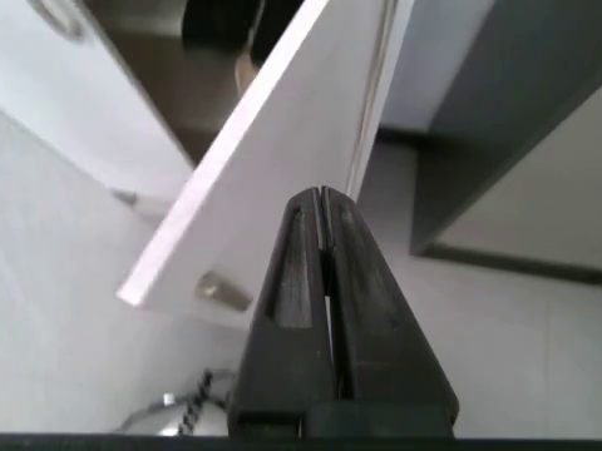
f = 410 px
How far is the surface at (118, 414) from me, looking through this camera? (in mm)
around 1048 mm

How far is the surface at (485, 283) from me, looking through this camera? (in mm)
around 1079 mm

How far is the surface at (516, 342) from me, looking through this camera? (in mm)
around 1038 mm

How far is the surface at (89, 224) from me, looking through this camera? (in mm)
around 1111 mm

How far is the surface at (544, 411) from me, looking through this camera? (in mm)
around 1002 mm

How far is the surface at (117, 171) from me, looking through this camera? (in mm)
around 884 mm

